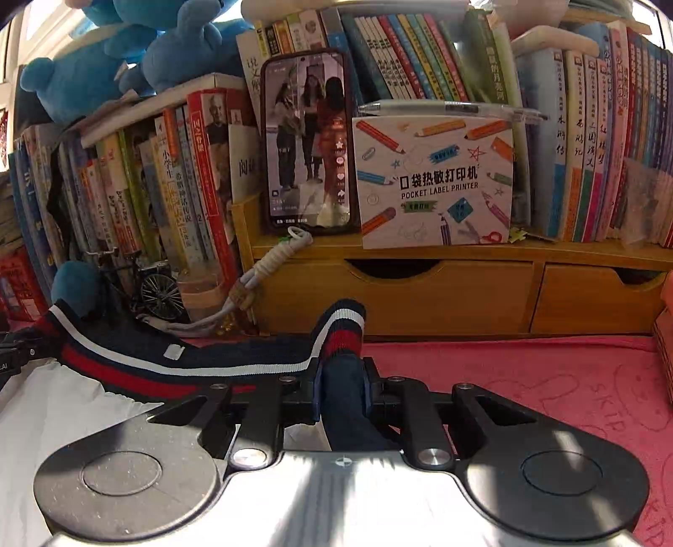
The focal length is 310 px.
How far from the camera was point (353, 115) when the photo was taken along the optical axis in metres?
0.24

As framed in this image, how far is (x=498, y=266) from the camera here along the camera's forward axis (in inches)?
9.04

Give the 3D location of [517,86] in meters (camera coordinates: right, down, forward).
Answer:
(0.147, -0.174, 0.200)

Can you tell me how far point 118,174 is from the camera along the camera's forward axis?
27.4 centimetres

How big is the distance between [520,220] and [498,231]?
0.05 metres

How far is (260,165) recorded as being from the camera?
10.68 inches

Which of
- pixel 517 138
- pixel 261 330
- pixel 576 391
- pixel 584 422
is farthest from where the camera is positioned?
pixel 261 330

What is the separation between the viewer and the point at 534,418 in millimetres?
68

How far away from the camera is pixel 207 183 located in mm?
238

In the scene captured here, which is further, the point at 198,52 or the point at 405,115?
the point at 198,52

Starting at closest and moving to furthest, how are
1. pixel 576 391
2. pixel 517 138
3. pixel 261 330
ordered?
pixel 576 391
pixel 517 138
pixel 261 330

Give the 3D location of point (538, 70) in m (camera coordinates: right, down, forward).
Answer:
(0.161, -0.183, 0.179)

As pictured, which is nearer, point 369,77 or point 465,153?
point 465,153

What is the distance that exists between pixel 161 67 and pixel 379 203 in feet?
0.84

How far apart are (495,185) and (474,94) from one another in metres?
0.10

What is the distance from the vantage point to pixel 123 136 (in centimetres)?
25.5

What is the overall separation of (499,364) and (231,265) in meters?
0.25

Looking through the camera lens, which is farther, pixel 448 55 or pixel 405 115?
pixel 448 55

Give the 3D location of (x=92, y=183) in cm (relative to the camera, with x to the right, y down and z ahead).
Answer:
(-29.7, -12.8, 27.5)

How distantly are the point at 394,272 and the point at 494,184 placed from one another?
10.5 cm

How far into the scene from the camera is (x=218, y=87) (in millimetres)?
213

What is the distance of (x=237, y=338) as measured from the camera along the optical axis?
11.64 inches

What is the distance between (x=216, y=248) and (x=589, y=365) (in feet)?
1.15
